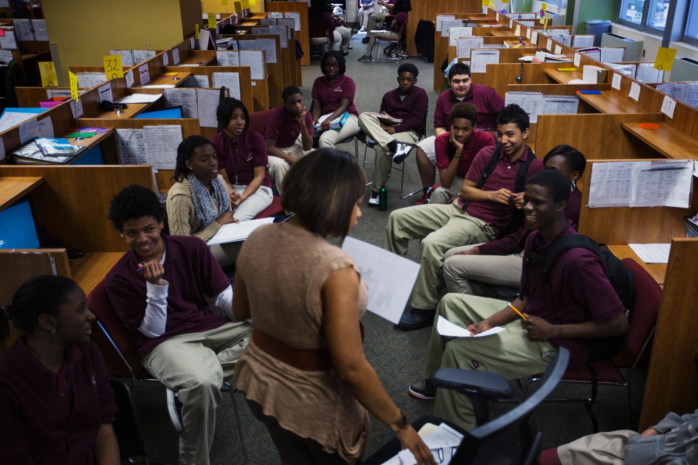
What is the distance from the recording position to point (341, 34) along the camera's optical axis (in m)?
10.9

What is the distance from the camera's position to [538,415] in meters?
2.51

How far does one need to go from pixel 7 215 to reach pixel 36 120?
3.32 ft

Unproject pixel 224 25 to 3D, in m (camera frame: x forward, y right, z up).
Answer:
(7.75, -1.63, 2.70)

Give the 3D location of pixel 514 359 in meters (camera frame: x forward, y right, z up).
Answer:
(2.16, 0.60, -0.46)

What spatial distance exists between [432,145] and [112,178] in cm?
240

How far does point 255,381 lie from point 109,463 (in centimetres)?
80

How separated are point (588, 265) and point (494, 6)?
12.9 meters

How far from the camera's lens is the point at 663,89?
4.12 metres

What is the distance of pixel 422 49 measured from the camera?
10562 millimetres

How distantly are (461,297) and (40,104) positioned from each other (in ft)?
10.5

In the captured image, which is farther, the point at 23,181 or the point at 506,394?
the point at 23,181

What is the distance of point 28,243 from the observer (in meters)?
2.66

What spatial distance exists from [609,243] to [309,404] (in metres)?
1.96

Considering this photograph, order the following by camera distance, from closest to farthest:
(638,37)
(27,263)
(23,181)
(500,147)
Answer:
1. (27,263)
2. (23,181)
3. (500,147)
4. (638,37)

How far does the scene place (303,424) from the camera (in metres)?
1.34

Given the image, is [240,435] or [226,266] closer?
[240,435]

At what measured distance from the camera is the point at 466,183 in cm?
325

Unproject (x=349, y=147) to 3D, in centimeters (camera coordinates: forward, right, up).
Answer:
(624, 0, 89)

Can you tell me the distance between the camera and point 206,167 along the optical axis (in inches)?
116

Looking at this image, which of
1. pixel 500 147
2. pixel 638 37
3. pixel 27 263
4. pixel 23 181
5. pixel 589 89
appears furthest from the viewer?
pixel 638 37

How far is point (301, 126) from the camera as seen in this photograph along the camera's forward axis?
438 centimetres
